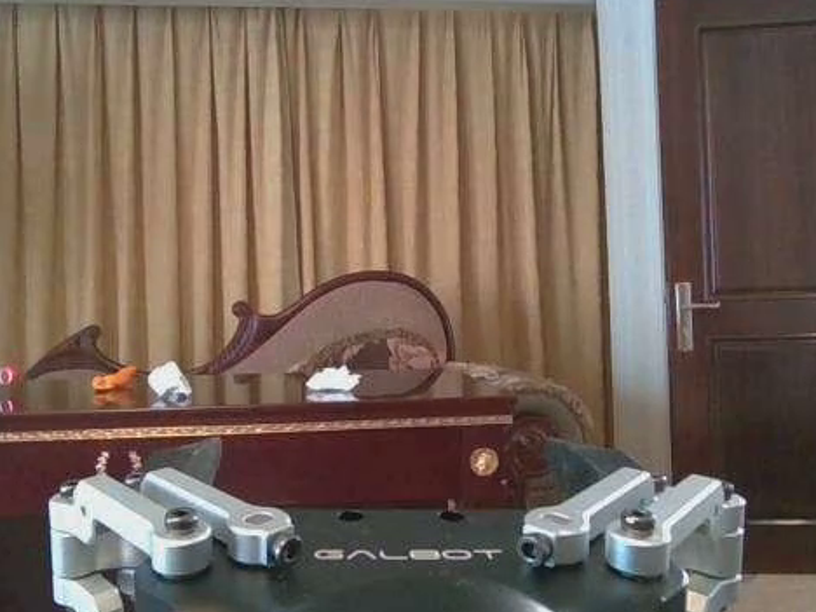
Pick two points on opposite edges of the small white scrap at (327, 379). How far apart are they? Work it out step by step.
True size ≈ 8.5 cm
Edges: (309, 379), (360, 379)
Apparent size = 360 - 309 = 51 px
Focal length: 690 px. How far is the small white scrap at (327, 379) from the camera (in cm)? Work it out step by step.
Distance = focal length * true size / apparent size = 690 * 8.5 / 51 = 115.0 cm
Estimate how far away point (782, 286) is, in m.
2.298
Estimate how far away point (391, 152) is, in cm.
324.6
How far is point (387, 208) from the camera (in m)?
3.240
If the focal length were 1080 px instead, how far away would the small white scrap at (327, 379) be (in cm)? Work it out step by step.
Distance = focal length * true size / apparent size = 1080 * 8.5 / 51 = 180.0 cm
